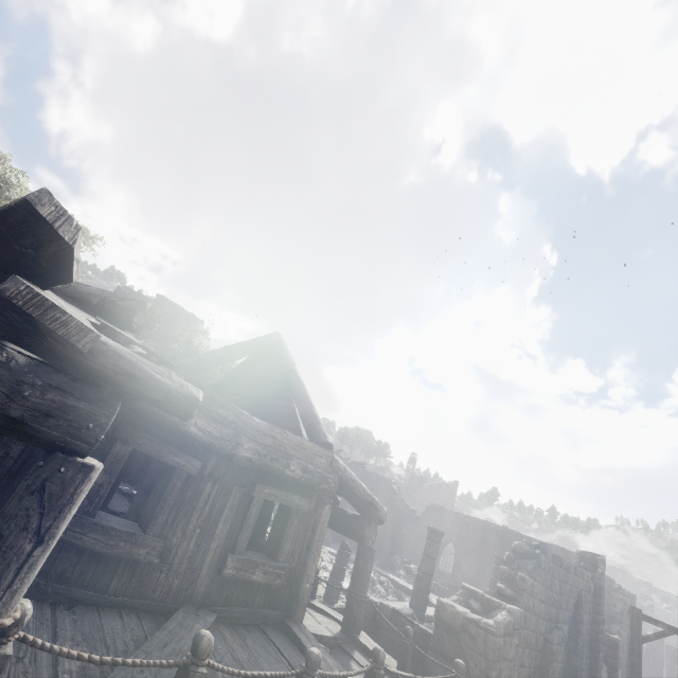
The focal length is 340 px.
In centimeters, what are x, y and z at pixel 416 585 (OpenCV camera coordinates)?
(259, 820, 1129)

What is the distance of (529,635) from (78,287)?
44.3 feet

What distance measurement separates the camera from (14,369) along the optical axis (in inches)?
94.9

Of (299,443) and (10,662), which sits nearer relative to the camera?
(10,662)

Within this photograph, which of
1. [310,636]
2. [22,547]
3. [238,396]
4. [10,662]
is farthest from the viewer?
[238,396]

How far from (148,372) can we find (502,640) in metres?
9.16

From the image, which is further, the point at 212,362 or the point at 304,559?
the point at 212,362

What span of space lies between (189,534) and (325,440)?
297 cm

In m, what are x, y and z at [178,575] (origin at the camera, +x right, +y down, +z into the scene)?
(-2.37, 3.49, 5.00)

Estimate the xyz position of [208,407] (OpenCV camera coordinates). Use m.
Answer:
(-2.14, 1.12, 5.55)

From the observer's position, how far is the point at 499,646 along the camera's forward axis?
715cm

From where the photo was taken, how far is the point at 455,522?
118 ft

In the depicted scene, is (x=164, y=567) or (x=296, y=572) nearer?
(x=164, y=567)

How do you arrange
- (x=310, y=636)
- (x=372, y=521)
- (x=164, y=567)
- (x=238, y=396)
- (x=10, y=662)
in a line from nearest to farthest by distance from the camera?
(x=10, y=662)
(x=164, y=567)
(x=310, y=636)
(x=372, y=521)
(x=238, y=396)

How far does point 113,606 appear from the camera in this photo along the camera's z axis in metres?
4.41

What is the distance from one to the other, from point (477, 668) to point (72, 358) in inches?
369

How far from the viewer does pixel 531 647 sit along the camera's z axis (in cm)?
956

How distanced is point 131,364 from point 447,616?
8.93 meters

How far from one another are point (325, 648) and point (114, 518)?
14.0 feet

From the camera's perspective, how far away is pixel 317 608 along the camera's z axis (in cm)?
816

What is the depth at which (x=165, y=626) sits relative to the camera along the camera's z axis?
14.1ft

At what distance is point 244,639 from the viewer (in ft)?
16.8

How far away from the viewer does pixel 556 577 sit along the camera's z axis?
11.6m
